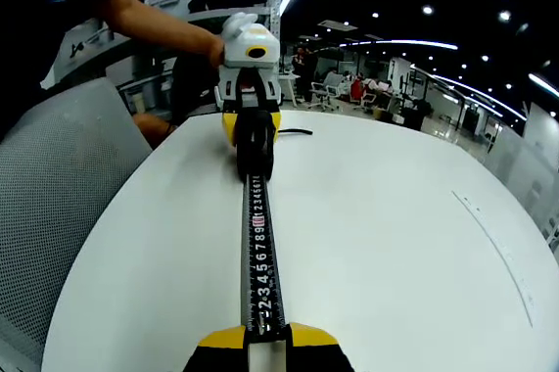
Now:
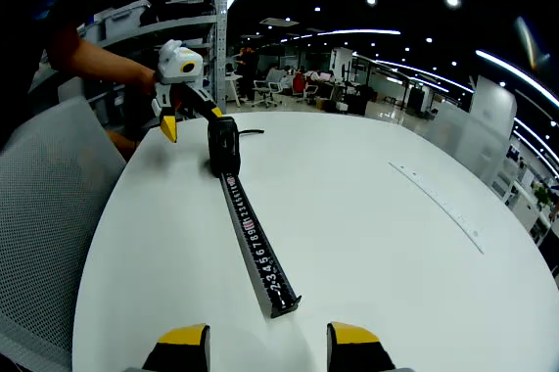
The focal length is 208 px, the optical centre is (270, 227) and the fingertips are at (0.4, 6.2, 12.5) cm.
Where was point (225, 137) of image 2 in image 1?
[254, 130]
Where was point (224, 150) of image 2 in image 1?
[252, 145]
